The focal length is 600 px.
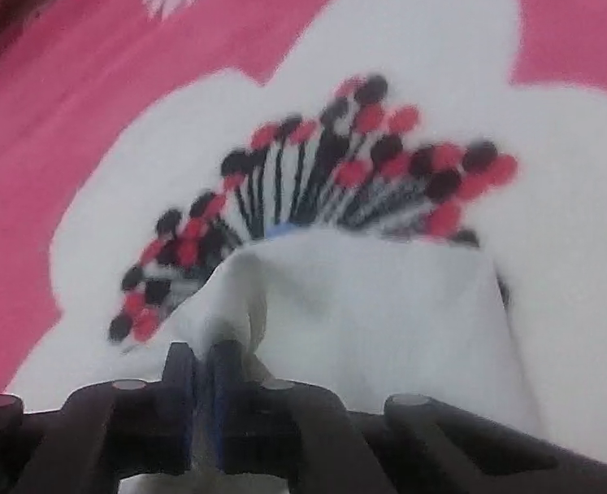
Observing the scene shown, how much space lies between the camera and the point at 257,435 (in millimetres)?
93

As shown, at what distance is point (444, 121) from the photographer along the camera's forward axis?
0.535 feet

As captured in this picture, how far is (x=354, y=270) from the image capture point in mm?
133

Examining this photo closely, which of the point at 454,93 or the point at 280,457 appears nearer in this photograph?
the point at 280,457

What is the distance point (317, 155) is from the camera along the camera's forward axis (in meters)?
0.180

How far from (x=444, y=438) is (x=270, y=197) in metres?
0.111

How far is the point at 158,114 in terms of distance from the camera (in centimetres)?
23.5

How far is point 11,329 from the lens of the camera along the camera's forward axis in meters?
0.219

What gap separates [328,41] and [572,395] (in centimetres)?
14.3

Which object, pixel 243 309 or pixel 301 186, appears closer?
pixel 243 309

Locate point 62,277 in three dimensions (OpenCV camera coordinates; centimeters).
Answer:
(-9.0, 1.2, 21.7)

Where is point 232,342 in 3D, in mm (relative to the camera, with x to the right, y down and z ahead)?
(-15, 21, 133)

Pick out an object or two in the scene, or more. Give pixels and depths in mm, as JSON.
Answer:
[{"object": "white garment", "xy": [374, 314], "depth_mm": 127}]

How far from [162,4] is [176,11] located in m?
0.017

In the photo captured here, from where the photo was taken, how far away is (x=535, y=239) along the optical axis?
13.5 centimetres

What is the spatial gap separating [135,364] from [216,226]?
49 mm

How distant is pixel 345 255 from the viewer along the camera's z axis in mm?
135
